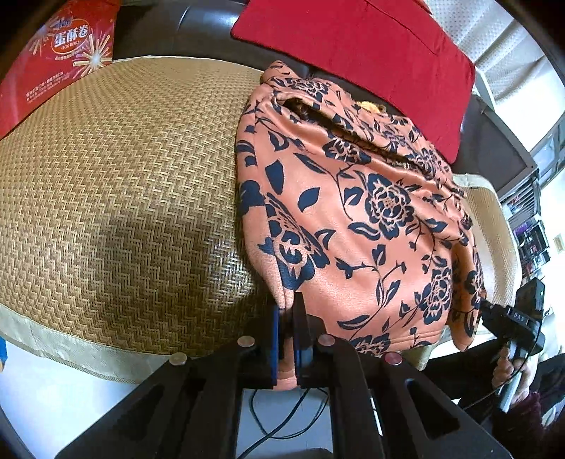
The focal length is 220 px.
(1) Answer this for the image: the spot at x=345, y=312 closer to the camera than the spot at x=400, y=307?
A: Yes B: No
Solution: A
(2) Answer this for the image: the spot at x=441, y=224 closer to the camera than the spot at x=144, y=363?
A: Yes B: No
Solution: B
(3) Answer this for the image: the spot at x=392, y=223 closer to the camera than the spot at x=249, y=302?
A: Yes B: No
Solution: B
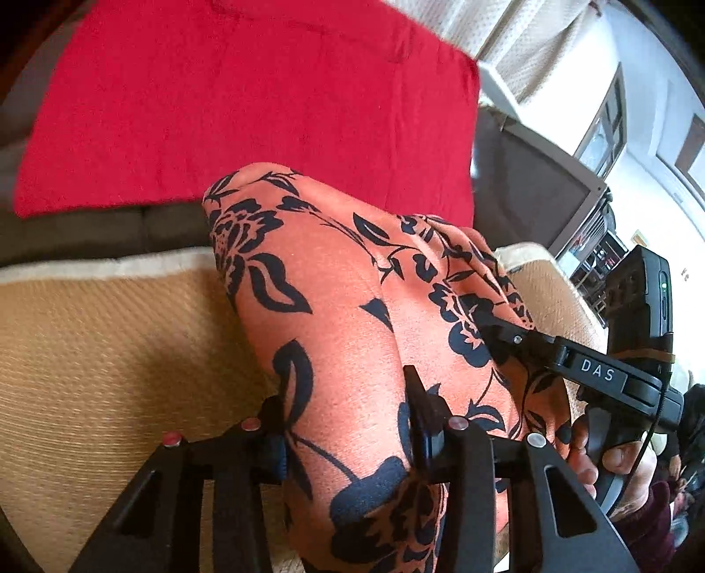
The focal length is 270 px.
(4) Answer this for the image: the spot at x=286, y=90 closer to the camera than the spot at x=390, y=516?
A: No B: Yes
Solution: A
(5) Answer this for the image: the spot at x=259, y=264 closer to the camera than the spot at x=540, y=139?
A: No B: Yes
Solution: B
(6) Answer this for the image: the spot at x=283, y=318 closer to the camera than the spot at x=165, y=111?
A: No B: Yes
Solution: B
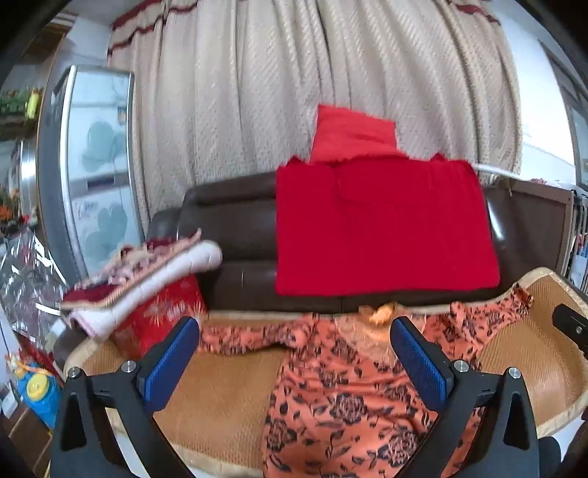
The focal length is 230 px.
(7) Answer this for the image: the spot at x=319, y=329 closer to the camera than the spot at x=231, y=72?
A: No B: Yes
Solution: B
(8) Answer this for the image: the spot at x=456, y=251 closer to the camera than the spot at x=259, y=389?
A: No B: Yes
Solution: A
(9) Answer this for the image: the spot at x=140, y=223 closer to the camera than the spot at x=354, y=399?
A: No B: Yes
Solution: A
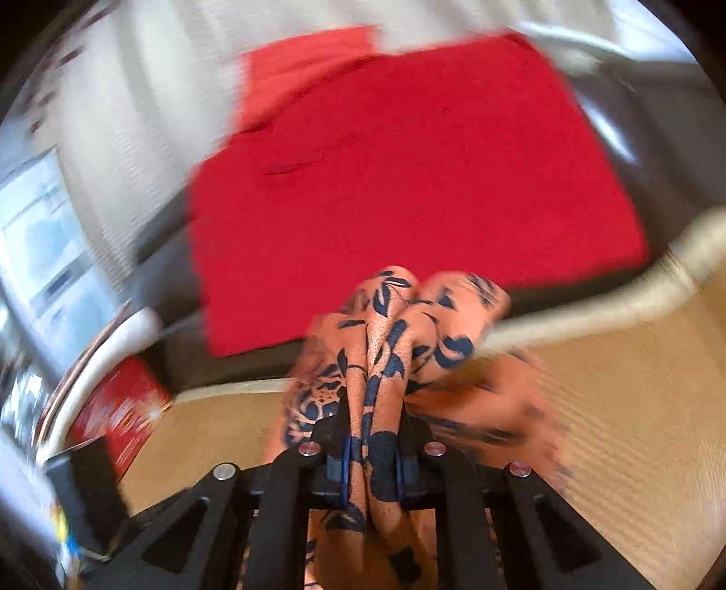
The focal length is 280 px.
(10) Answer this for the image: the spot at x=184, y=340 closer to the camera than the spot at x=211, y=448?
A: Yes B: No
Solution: B
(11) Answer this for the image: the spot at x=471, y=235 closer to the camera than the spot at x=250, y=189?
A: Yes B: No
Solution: A
